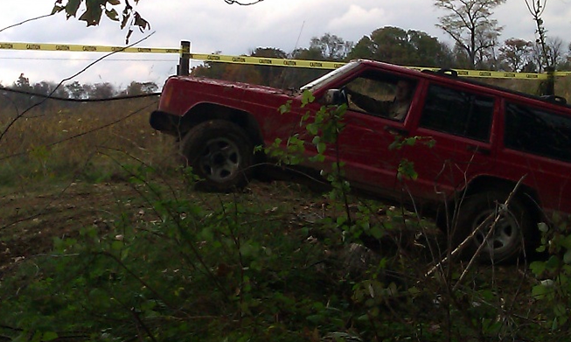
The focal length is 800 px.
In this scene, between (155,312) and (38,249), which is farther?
(38,249)

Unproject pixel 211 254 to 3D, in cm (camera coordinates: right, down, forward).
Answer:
(-47, 53, 504)

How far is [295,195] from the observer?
8907mm

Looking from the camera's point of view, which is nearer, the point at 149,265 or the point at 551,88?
the point at 149,265

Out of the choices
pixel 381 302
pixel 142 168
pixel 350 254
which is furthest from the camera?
pixel 350 254

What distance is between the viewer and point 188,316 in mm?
4378

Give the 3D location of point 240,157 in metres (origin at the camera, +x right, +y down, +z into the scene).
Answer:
(-0.44, -0.13, 7.90)

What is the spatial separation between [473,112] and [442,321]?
3.94 m

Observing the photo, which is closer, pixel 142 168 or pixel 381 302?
pixel 381 302

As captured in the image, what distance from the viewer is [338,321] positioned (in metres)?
4.54

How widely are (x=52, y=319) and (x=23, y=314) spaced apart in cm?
37

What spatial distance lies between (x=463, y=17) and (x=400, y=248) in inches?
299

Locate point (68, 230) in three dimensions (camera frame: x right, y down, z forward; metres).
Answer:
(-1.84, 0.50, 6.74)

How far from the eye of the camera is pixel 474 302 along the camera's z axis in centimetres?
424

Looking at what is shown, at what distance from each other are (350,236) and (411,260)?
0.89 metres

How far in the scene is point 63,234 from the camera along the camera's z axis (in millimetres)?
6592

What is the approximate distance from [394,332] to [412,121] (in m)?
3.52

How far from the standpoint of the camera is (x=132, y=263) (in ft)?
18.4

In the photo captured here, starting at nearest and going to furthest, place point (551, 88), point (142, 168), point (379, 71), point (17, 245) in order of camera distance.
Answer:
1. point (142, 168)
2. point (17, 245)
3. point (379, 71)
4. point (551, 88)

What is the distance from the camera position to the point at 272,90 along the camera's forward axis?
26.6ft

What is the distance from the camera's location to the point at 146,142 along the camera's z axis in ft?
35.6

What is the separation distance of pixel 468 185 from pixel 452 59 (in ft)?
26.8

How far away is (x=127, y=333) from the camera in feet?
14.4
